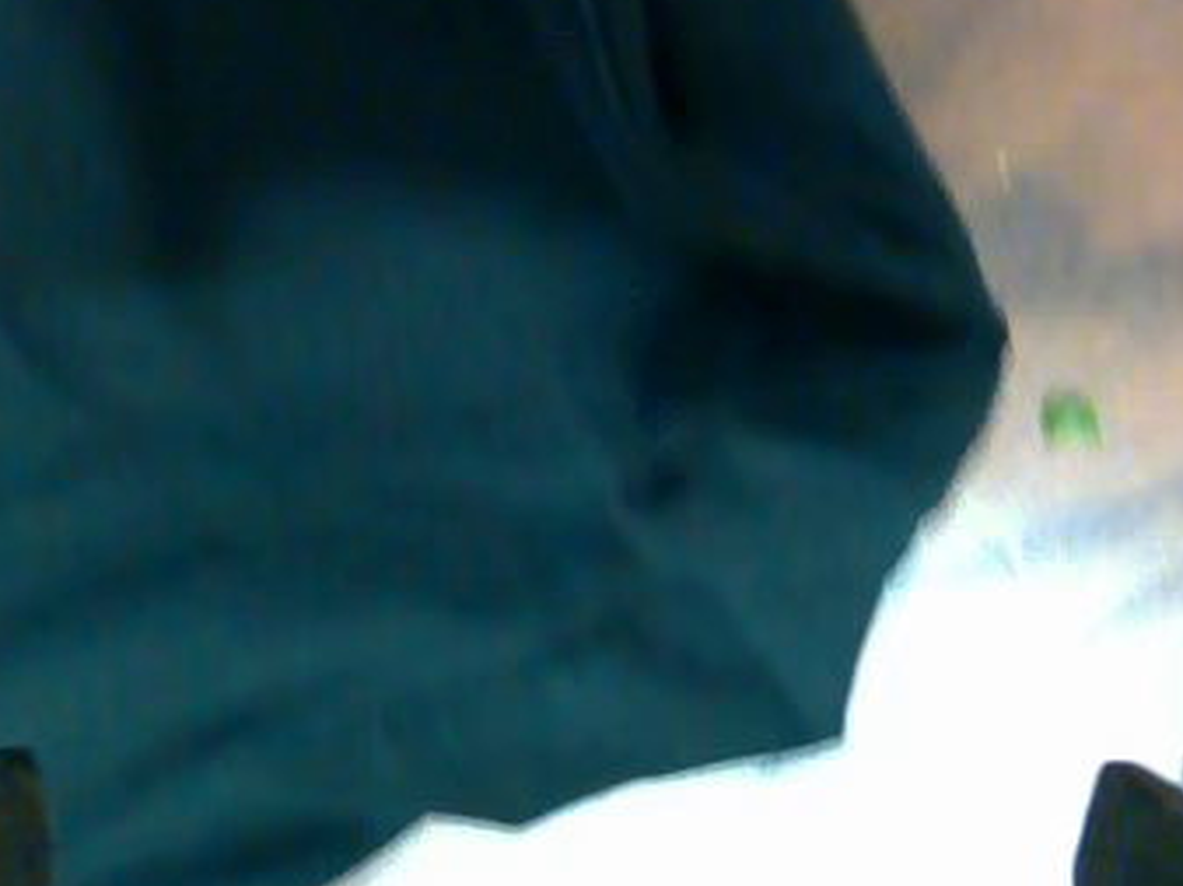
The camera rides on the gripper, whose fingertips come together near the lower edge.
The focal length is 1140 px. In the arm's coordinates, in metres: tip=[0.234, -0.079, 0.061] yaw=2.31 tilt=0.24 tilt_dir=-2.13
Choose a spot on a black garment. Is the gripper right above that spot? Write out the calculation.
Black garment: pixel (229, 330)
Spot straight below the gripper: (597, 578)
Gap right in the image ≈ -0.055 m
Gap up in the image ≈ 0.035 m
Image right, in the arm's axes = (cos(yaw), sin(yaw)) = (cos(2.31), sin(2.31)) = (-0.674, 0.739)
Image up, in the arm's axes = (-sin(yaw), cos(yaw)) = (-0.739, -0.674)
Move = gap right × image right + gap up × image up = -0.055 × (-0.674, 0.739) + 0.035 × (-0.739, -0.674) = (0.011, -0.064) m
Target = tip + move = (0.234, -0.079) + (0.011, -0.064) = (0.245, -0.143) m
Distance to move = √(0.011² + (-0.064)²) = 0.065 m
Lined up (within 0.02 m)? 0.065 ≥ 0.02, so no
